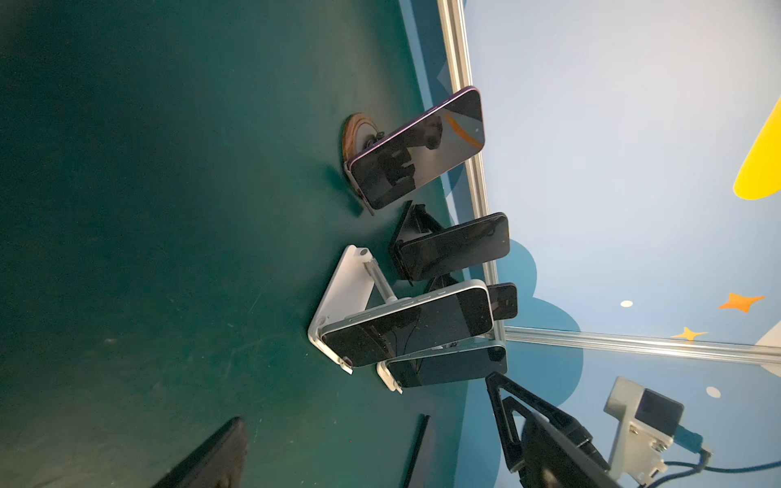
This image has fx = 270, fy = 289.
The phone @ (x=443, y=138): lateral and vertical shift needed to align the TCP?

Right by 58 millimetres / up by 66 millimetres

In order to align with the white stand @ (x=356, y=277), should the arm translate left or right?

Left

Would the phone @ (x=443, y=138) remain out ahead of the end effector after it moves 370 millimetres forward? Return a boolean.

False

Along the approach axis only, how far from the fingertips to the white stand @ (x=356, y=277)?

~191 millimetres

